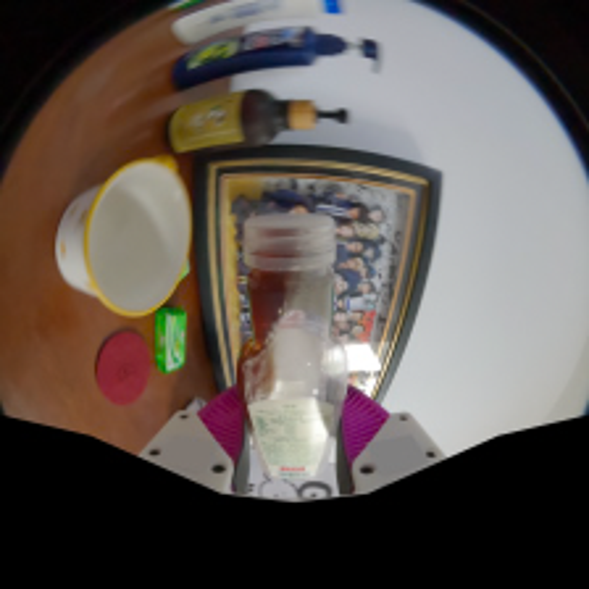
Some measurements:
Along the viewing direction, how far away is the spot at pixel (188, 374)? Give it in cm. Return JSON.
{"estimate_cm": 32.4}

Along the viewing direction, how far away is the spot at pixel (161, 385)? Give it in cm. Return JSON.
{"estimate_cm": 25.6}

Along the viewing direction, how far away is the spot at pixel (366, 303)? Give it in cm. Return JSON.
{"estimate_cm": 35.0}

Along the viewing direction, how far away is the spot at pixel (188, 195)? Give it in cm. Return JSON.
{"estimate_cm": 26.5}

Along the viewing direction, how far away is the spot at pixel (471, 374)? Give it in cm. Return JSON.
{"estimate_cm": 44.8}

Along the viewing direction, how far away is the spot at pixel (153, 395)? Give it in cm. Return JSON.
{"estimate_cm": 23.8}

